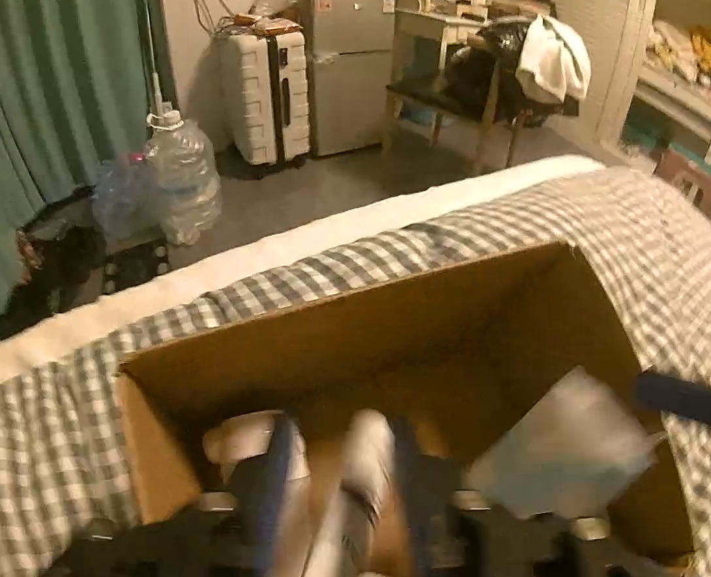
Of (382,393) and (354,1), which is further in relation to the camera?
(354,1)

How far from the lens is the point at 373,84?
1690 mm

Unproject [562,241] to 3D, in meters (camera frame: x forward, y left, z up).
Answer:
(0.186, -0.106, 0.026)

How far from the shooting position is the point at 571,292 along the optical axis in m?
0.192

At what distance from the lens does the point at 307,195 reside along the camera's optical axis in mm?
1633

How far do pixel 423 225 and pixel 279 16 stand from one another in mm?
1587

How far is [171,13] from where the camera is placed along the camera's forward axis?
1.336 meters

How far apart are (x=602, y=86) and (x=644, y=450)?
268.5cm

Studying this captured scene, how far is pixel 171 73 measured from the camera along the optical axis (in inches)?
60.50

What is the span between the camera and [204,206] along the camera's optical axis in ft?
4.553

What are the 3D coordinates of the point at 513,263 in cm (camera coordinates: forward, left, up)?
(18.2, -7.5, 1.3)

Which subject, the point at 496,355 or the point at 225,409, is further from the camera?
the point at 496,355

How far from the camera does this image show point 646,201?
46.1 cm

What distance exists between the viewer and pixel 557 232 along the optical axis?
0.329 meters

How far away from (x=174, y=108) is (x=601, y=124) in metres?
2.479

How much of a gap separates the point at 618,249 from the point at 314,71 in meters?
1.505

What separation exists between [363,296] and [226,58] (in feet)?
5.615

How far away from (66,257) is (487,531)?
159.9 cm

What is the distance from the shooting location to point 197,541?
6.2cm

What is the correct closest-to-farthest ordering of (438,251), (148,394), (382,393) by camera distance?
(148,394) → (382,393) → (438,251)

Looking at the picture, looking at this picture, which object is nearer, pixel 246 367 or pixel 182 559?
pixel 182 559

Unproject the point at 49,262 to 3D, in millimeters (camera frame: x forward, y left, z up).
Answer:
(1170, 1128, 125)

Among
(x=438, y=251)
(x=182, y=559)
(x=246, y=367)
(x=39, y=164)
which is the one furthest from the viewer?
(x=39, y=164)
